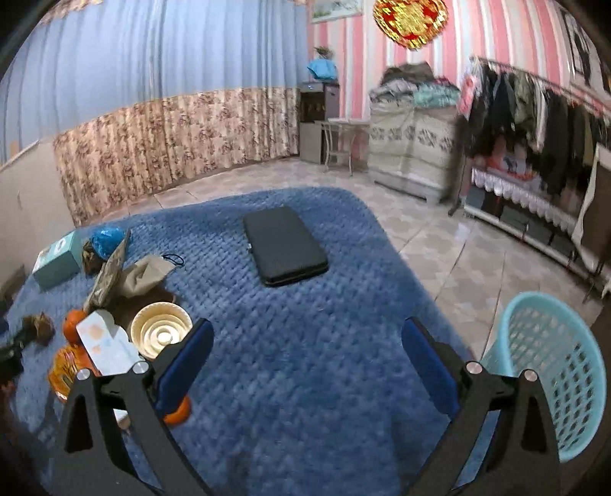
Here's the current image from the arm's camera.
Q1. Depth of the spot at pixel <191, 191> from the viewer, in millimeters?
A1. approximately 1976mm

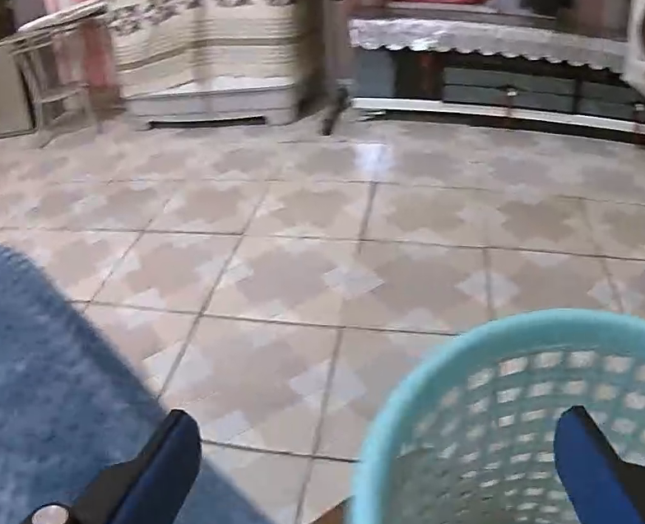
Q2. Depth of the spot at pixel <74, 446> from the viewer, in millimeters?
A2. approximately 222mm

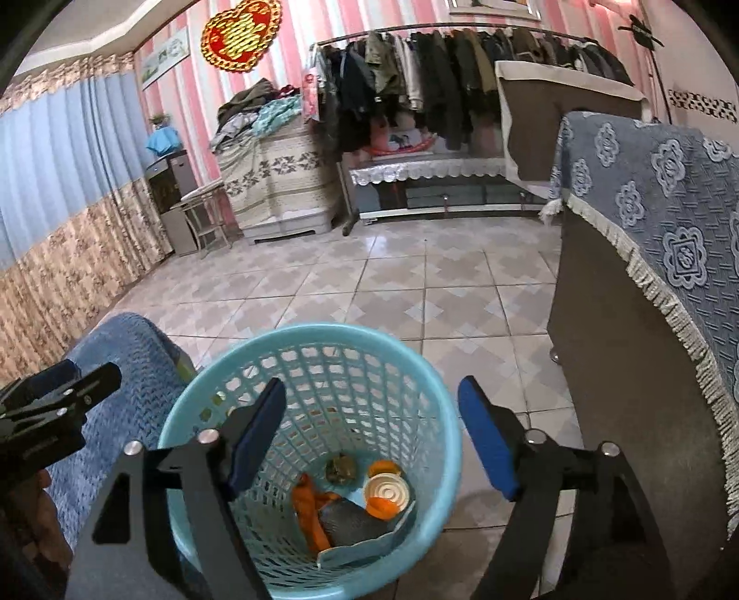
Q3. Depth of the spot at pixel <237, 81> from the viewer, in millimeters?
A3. approximately 1661mm

